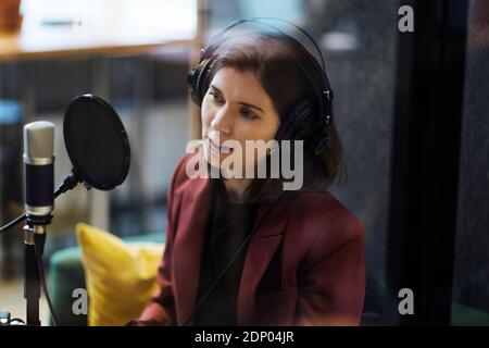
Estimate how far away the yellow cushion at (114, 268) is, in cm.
250.3
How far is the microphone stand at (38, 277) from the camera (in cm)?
222.9
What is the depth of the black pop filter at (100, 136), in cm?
223.1
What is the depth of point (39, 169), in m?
2.150
